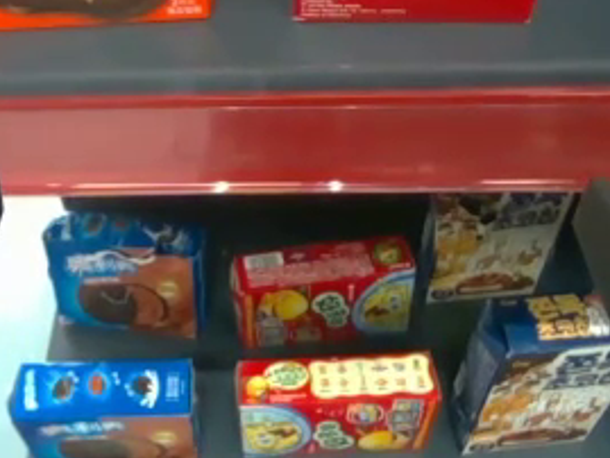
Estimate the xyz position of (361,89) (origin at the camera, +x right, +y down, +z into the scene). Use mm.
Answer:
(21, -53, 289)

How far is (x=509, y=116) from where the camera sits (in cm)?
28.8

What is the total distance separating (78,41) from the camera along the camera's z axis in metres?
0.293

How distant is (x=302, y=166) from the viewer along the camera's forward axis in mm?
291

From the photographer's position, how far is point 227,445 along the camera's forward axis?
590 millimetres

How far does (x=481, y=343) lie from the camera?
0.534 meters

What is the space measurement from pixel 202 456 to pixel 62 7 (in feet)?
1.295

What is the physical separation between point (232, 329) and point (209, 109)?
405 mm

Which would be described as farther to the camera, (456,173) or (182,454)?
(182,454)

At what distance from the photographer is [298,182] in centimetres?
29.5

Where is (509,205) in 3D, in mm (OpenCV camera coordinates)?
(158, -19, 607)

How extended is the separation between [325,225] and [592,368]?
23.6cm

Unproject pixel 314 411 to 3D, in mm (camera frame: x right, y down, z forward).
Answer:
(7, 133, 555)

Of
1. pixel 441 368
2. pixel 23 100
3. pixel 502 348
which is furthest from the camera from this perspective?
pixel 441 368

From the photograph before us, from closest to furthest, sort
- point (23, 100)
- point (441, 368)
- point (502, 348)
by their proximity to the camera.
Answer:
point (23, 100) → point (502, 348) → point (441, 368)

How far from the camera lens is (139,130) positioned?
0.927 ft

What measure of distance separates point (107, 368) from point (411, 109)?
1.154 feet

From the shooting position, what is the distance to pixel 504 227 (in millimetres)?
624

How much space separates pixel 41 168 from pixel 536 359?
1.169 feet

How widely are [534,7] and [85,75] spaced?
6.90 inches

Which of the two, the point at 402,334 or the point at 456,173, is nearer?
the point at 456,173

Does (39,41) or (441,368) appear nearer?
(39,41)

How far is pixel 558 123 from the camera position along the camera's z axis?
0.291 meters
